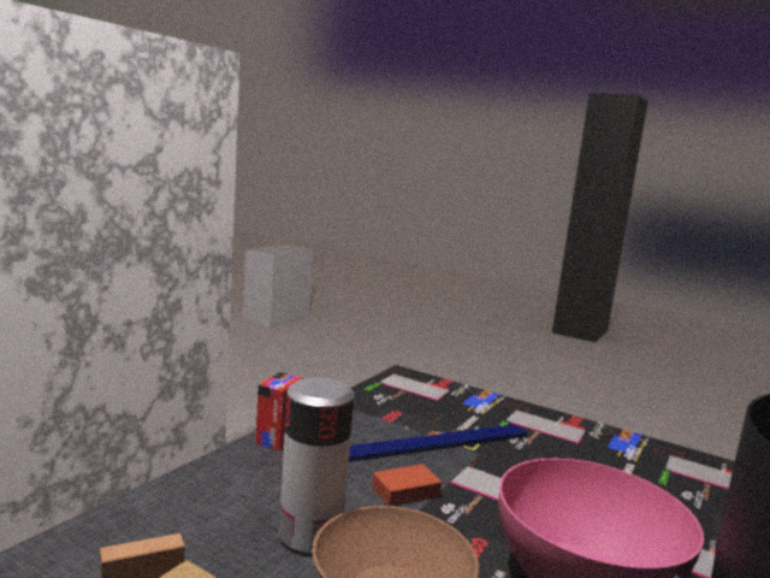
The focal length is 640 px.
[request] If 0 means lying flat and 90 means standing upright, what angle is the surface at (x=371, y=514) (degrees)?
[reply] 64
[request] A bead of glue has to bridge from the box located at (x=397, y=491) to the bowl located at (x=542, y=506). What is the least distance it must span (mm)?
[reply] 84
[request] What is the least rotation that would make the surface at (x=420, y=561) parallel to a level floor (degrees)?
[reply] 40
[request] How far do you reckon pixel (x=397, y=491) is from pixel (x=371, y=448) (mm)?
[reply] 101
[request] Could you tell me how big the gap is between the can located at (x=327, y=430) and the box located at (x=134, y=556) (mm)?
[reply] 80
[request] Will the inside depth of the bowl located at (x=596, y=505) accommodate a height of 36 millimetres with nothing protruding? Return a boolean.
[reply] True
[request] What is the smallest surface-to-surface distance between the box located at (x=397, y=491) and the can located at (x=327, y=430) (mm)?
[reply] 60
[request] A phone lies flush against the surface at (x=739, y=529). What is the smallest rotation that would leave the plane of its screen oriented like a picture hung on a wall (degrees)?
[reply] 1
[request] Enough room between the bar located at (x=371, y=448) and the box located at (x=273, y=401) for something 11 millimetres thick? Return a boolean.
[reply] True
